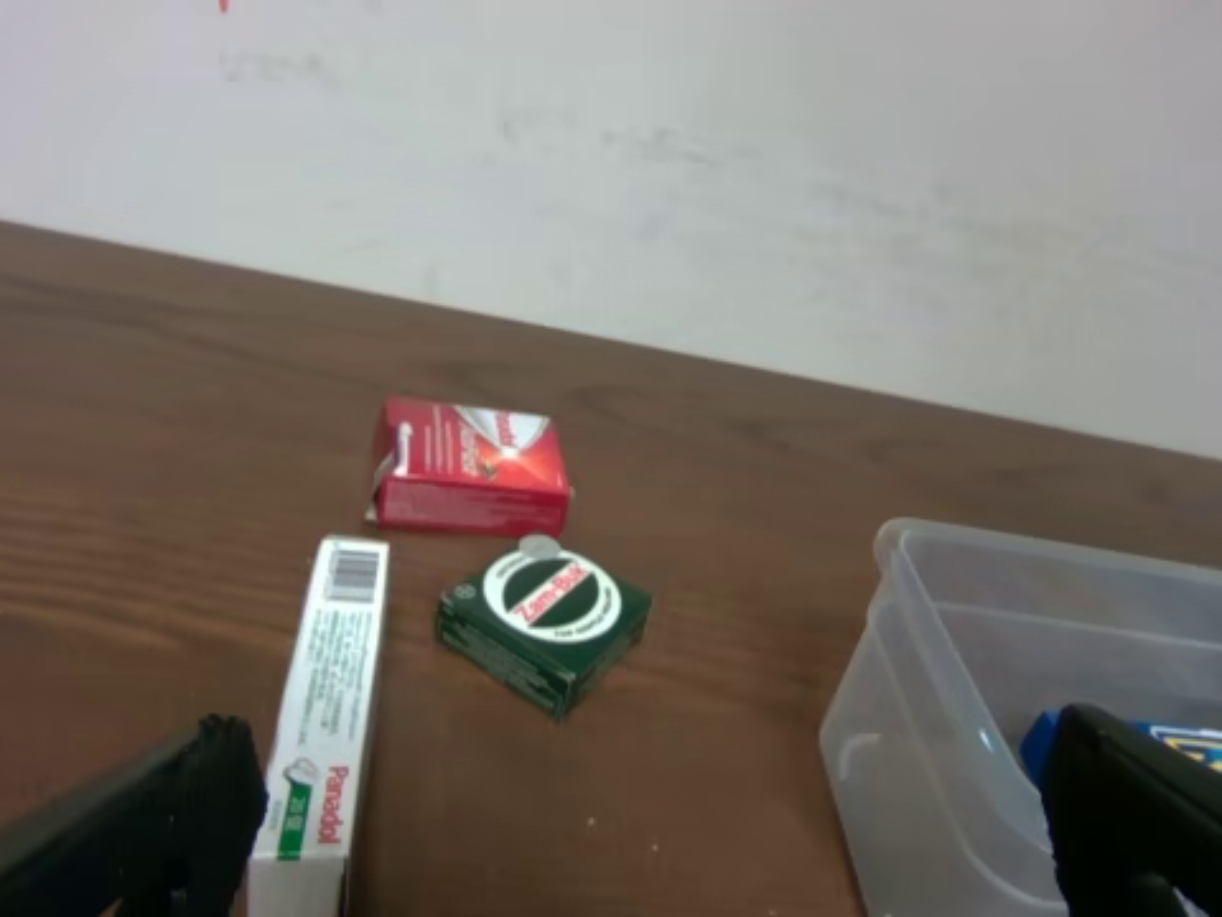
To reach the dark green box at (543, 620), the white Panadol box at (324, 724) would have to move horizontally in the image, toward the right.
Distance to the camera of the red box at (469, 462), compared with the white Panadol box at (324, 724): farther.
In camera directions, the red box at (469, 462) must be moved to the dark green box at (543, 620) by 0.041 m right, 0.061 m down and 0.066 m back.
